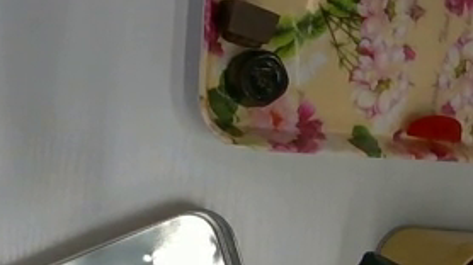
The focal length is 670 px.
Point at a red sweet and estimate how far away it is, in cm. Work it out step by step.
Position in the image: (433, 128)
Edges: (409, 125), (462, 130)
Apparent size = √((462 - 409)² + (130 - 125)²) = 53 px
Real size ≈ 3.0 cm
Depth = focal length · real size / apparent size = 670 · 3.0 / 53 = 37.9 cm
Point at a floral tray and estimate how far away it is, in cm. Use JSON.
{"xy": [388, 41], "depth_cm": 34.2}
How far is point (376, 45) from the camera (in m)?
0.340
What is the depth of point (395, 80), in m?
0.348
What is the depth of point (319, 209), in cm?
34.7
